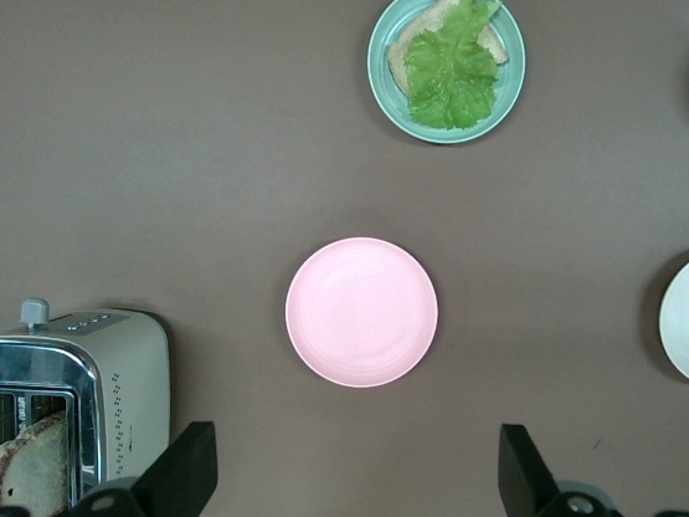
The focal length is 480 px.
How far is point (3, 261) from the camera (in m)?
0.64
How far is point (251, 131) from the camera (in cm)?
62.8
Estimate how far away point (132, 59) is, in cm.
61.5
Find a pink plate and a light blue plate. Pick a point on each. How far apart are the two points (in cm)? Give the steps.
Pink plate: at (363, 310), depth ≈ 65.2 cm
Light blue plate: at (404, 10), depth ≈ 60.2 cm
Gap across the image ≈ 38.4 cm
Depth gap = 65.2 - 60.2 = 5.0 cm
Straight-line distance = sqrt(gap across the image^2 + depth gap^2) = sqrt(38.4^2 + 5.0^2) = 38.7 cm
